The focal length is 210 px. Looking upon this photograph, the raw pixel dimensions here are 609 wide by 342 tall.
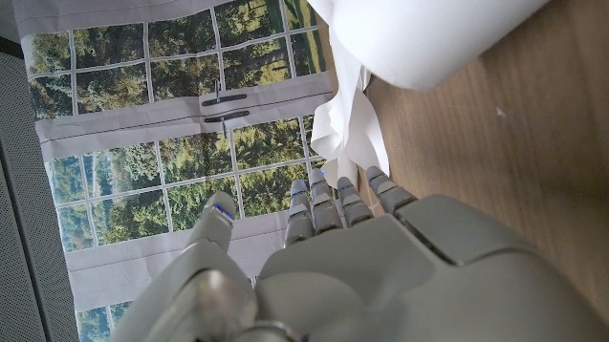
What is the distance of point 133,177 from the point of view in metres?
0.56

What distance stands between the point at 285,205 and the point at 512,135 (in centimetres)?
51.3

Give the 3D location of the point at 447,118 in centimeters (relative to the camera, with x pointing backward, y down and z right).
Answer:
(-15.1, -3.3, 9.9)

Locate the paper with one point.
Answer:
[349,141]

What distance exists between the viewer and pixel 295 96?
60.2 cm

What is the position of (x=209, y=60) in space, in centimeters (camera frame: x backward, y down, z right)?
(-61.3, -29.2, -27.4)

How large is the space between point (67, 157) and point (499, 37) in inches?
33.32

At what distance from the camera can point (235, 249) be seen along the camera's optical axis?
57.1 centimetres

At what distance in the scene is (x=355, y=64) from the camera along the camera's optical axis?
15.7 cm

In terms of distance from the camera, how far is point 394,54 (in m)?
0.09

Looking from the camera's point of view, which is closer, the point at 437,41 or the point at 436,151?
the point at 437,41

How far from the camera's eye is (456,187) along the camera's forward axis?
0.518 feet

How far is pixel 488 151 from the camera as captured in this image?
0.12m

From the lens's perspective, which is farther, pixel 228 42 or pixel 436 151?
pixel 228 42

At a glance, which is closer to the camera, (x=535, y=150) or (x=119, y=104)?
(x=535, y=150)

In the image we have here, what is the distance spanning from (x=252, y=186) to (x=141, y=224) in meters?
0.32

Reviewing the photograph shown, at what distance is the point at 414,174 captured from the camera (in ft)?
0.72

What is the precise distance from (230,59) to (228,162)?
0.901 feet
